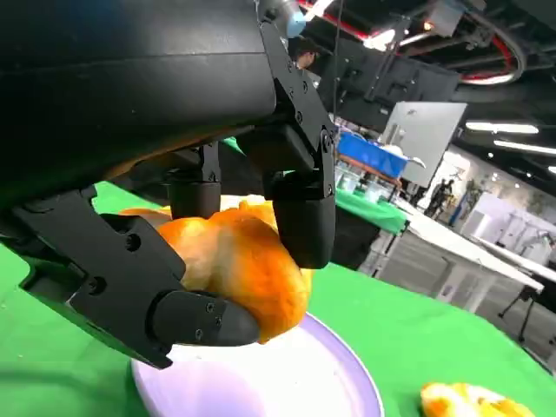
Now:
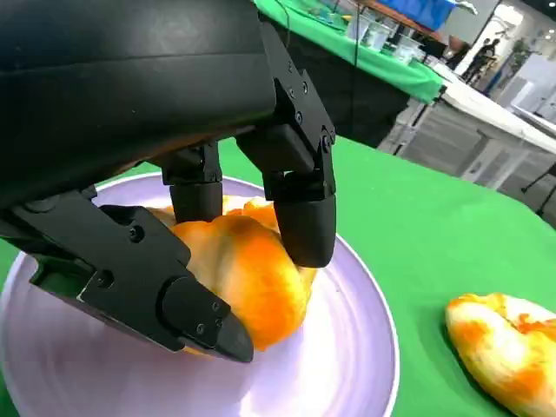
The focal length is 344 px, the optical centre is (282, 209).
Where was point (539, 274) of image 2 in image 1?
[501, 376]
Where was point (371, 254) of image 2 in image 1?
[358, 351]
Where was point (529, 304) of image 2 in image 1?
[485, 390]
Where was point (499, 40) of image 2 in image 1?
[453, 180]
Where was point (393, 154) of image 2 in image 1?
[371, 276]
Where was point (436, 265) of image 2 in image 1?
[411, 363]
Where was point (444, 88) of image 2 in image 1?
[408, 222]
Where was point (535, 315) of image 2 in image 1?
[489, 399]
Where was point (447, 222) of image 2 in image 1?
[419, 331]
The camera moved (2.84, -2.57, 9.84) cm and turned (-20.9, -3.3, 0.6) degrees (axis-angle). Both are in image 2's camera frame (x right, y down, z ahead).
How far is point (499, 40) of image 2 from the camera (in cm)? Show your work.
In image 1: (453, 180)
Lens distortion: small
Without the rotation = (453, 180) rotated by (20.9, 3.3, -0.6) degrees = (498, 38)
Shift in y = 38 - 40 = -2 px, too small to triangulate
Estimated depth ≈ 504.9 cm
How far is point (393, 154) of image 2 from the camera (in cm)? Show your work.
In image 1: (371, 276)
Lens distortion: small
Without the rotation = (371, 276) rotated by (20.9, 3.3, -0.6) degrees = (392, 148)
Shift in y = 148 - 154 = -6 px, too small to triangulate
Estimated depth ≈ 102.0 cm
